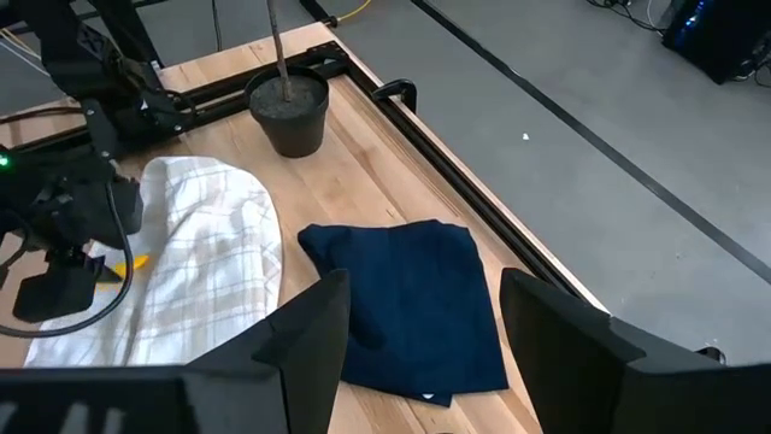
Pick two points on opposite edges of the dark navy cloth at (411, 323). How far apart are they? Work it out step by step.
Physical span ≈ 22.8 cm
Edge pixels: (383, 228), (435, 403)
Apparent span = √((435 − 383)² + (403 − 228)²) = 183 px
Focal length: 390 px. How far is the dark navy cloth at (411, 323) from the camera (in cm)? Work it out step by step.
Depth = focal length × physical span / apparent span = 390 × 22.8 / 183 = 48.6 cm
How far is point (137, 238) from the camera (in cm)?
51.6
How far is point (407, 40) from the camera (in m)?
2.367
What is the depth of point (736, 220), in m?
1.691
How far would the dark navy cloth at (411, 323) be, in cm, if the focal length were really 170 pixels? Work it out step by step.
Depth = focal length × physical span / apparent span = 170 × 22.8 / 183 = 21.2 cm
